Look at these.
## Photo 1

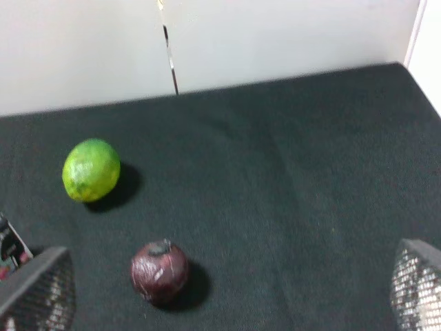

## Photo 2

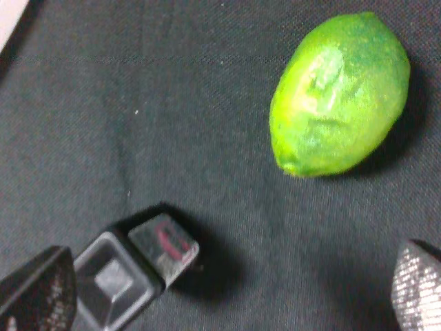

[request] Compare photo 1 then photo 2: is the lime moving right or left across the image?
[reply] Right.
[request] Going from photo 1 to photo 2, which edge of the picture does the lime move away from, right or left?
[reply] Left.
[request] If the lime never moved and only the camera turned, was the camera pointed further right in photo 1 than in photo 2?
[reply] Yes.
